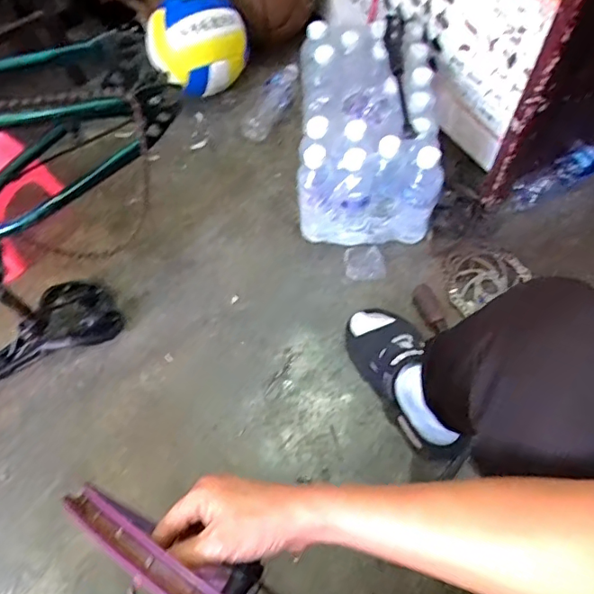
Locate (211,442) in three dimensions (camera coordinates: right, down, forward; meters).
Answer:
(-0.136, 0.232, 0.870)

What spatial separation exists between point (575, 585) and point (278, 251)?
76.5 centimetres

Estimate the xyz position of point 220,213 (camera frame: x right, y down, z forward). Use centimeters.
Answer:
(-15.2, -16.4, 107.8)

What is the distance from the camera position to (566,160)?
1.031 m

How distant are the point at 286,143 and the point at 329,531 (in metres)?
0.897

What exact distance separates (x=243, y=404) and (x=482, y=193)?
592 mm

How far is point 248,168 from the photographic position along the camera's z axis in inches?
44.70

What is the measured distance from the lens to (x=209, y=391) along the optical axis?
91.5 centimetres

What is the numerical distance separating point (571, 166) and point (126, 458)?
37.45 inches

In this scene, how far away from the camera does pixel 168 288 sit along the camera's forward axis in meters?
1.010

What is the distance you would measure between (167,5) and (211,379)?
0.741 meters

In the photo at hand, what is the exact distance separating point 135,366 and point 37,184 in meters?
0.389

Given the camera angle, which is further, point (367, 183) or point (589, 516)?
point (367, 183)

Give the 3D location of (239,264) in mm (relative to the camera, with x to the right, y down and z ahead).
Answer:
(-107, -61, 1021)

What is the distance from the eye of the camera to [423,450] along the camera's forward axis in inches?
33.42

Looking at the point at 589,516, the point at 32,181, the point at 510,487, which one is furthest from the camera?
the point at 32,181

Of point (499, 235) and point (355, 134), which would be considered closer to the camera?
point (355, 134)

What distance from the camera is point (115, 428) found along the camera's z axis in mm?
881

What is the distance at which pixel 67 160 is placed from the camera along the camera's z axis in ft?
3.800

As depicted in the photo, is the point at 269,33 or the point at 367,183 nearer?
the point at 367,183

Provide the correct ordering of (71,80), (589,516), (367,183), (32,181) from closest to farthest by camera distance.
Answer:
(589,516) → (367,183) → (32,181) → (71,80)

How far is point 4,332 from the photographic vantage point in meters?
1.015

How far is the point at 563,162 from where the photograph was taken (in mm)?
1029
